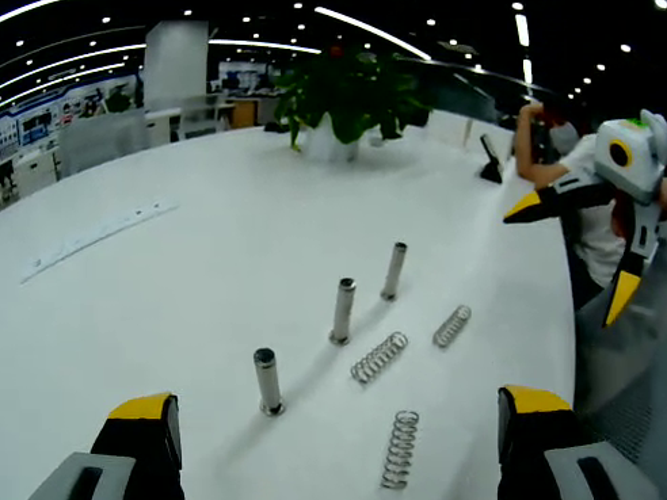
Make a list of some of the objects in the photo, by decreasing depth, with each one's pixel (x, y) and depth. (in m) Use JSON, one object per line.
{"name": "green potted plant", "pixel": [117, 100], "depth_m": 1.841}
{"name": "green potted plant", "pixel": [338, 94], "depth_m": 0.540}
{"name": "silver metal pin", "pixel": [389, 290], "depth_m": 0.274}
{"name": "metal spring", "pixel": [460, 316], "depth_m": 0.250}
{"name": "silver metal pin", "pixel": [339, 335], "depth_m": 0.223}
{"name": "metal spring", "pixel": [380, 357], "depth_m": 0.213}
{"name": "metal spring", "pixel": [399, 455], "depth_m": 0.150}
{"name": "silver metal pin", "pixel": [265, 361], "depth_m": 0.139}

